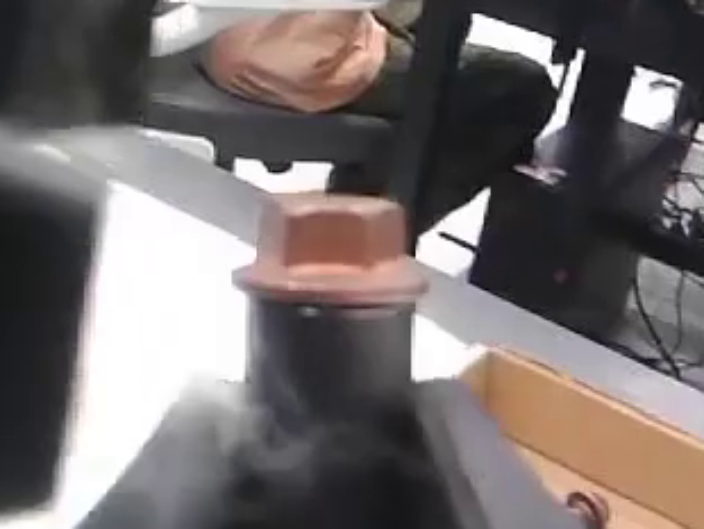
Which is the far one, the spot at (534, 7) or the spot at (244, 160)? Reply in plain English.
The spot at (244, 160) sits farther back.
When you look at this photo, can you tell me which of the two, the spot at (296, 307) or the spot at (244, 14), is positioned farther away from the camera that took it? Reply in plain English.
Farther: the spot at (244, 14)
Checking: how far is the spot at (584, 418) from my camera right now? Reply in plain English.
It's about 0.50m away.
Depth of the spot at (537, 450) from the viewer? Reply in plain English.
The camera is 0.51m from the spot at (537, 450).
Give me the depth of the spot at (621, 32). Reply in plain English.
1.29m.
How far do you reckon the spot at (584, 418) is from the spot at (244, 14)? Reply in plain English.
My estimate is 1.02m.
